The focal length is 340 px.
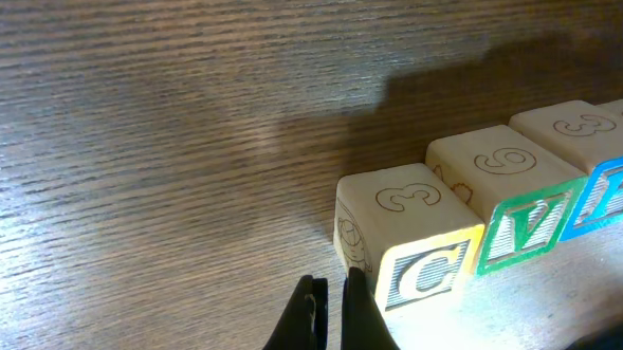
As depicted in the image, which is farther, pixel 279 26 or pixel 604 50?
pixel 604 50

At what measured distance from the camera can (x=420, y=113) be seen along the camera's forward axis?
9.8cm

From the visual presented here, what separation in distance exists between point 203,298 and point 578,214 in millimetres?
118

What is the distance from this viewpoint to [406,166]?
4.13 inches

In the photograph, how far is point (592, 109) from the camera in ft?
0.351

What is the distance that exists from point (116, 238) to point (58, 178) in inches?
0.85

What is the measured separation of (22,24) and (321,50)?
0.185ft

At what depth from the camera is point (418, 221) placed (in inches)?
3.34

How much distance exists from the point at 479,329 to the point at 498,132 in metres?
0.147

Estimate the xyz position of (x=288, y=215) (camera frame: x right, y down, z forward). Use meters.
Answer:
(-0.007, 0.012, 0.105)

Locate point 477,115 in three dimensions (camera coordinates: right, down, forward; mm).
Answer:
(52, -18, 105)

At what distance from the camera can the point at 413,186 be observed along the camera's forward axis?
9.6cm

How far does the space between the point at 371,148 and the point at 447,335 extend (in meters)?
0.147

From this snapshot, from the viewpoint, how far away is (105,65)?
2.71 inches

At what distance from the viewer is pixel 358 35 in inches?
3.16

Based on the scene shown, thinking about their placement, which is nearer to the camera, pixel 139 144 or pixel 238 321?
pixel 139 144

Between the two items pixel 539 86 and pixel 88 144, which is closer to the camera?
pixel 88 144

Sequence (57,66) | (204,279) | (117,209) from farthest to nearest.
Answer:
(204,279)
(117,209)
(57,66)

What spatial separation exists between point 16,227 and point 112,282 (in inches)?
1.11

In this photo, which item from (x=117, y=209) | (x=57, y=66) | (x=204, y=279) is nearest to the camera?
(x=57, y=66)

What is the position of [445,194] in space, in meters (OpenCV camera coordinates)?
(0.037, 0.005, 0.093)

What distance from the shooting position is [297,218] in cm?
10.7

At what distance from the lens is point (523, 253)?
0.323ft
